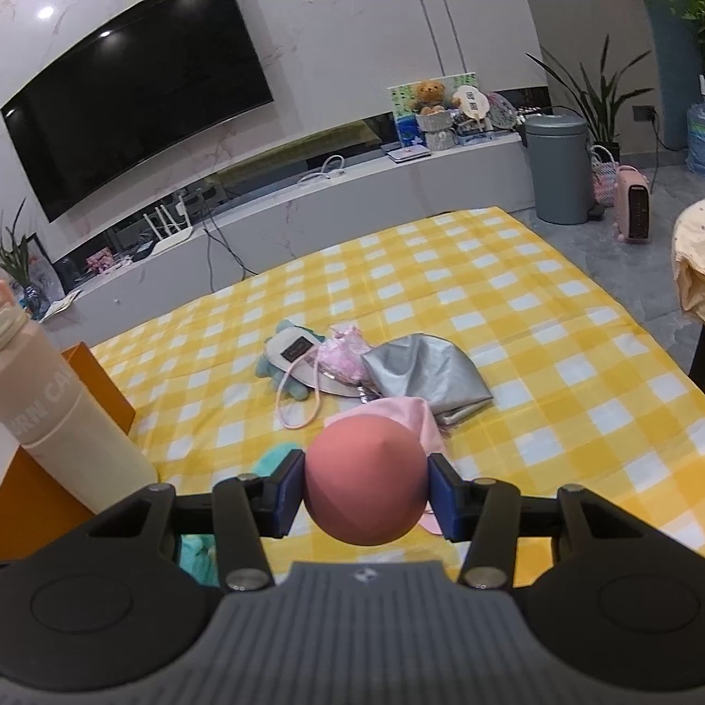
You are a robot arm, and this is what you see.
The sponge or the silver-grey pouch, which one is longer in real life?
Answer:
The silver-grey pouch
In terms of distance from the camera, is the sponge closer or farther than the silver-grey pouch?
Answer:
Closer
